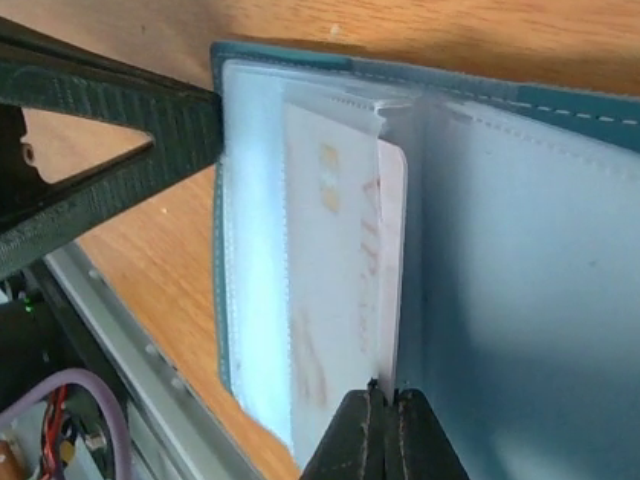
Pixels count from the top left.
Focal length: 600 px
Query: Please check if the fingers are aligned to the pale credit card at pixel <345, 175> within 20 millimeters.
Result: no
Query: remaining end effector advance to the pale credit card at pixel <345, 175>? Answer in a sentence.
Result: The fingertips would draw level with the pale credit card at pixel <345, 175> after a forward move of 2.8 centimeters.
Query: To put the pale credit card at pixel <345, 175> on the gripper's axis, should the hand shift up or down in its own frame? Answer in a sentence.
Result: In the tool frame, the vertical direction toward the pale credit card at pixel <345, 175> is up.
